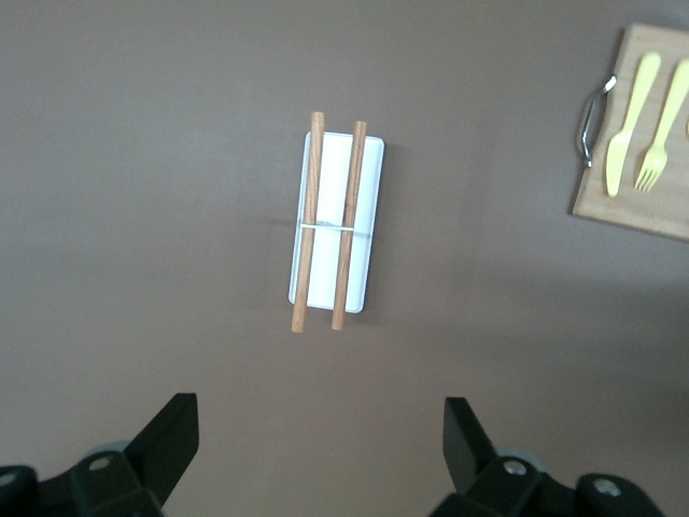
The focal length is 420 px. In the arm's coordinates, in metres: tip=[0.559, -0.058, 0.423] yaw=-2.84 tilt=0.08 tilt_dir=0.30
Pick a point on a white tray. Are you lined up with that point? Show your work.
White tray: at (336, 142)
Where the gripper would land: (365, 281)
Error right in the image ≈ -0.033 m
Error up in the image ≈ 0.184 m
Image right, in the arm's axes = (cos(yaw), sin(yaw)) = (cos(-2.84), sin(-2.84)) = (-0.955, -0.297)
Image up, in the arm's axes = (-sin(yaw), cos(yaw)) = (0.297, -0.955)
Move = error right · image right + error up · image up = -0.033 · (-0.955, -0.297) + 0.184 · (0.297, -0.955) = (0.086, -0.166) m
Target = tip + move = (0.559, -0.058) + (0.086, -0.166) = (0.645, -0.224) m
Distance to move = √(0.086² + (-0.166)²) = 0.187 m
Lined up (within 0.02 m)? 0.187 ≥ 0.02, so no
